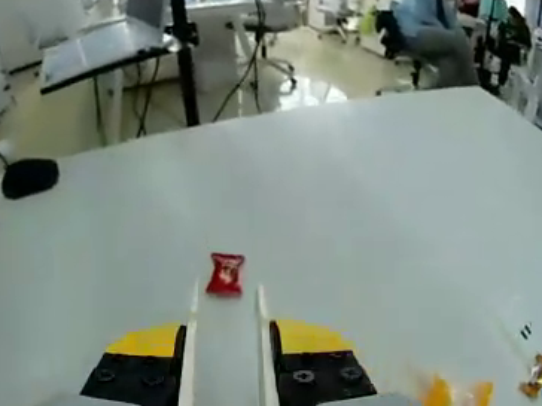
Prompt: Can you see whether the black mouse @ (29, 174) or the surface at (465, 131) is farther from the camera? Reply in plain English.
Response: Looking at the black mouse @ (29, 174) and the surface at (465, 131), the one further back is the surface at (465, 131).

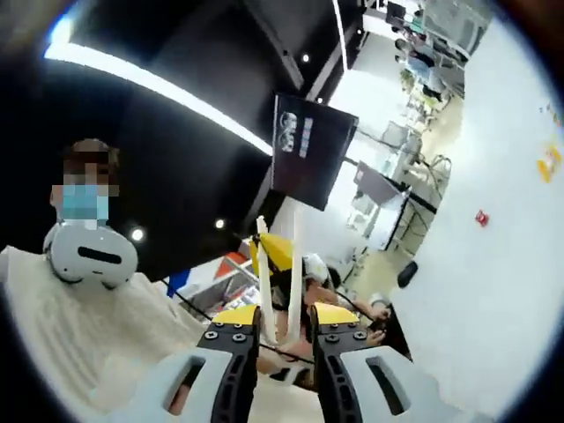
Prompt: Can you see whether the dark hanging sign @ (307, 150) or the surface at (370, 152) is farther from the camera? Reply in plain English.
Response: Looking at the dark hanging sign @ (307, 150) and the surface at (370, 152), the one further back is the surface at (370, 152).

